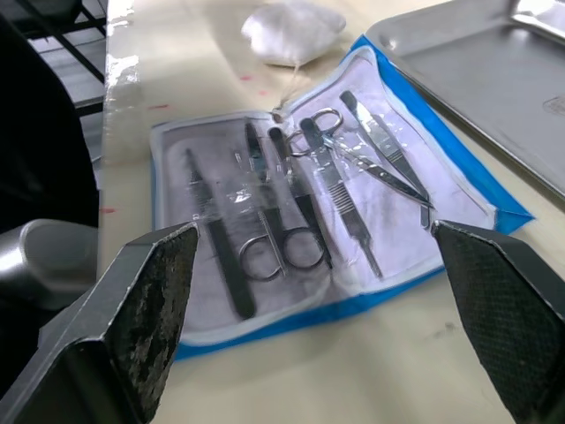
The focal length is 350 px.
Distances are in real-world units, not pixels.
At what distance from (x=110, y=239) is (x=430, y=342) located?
173 millimetres

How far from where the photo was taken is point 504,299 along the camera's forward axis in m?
0.069

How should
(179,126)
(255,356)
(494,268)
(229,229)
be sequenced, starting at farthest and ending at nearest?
(179,126), (229,229), (255,356), (494,268)

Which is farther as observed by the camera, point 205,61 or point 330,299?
point 205,61

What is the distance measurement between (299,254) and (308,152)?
2.64 inches

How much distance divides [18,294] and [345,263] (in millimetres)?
318

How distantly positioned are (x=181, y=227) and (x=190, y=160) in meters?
0.152

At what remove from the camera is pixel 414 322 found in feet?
0.503

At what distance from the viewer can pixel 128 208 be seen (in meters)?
0.210

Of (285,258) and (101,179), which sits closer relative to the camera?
(285,258)

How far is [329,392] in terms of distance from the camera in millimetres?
138

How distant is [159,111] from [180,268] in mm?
228

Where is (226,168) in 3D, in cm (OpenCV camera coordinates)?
(-3.6, -2.7, 22.1)

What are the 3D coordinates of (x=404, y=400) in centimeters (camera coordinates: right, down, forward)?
(4.8, 7.4, 13.4)

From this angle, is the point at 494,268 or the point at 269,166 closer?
the point at 494,268

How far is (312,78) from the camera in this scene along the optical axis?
0.970ft

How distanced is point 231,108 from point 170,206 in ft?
0.343

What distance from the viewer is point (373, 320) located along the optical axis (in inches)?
6.11

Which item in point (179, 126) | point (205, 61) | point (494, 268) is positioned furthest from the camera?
point (205, 61)

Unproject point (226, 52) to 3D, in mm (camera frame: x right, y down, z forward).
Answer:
(-56, -156, 339)

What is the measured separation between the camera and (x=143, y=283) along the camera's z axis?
6.6 centimetres

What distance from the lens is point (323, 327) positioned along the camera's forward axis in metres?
0.154

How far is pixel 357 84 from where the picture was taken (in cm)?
22.3
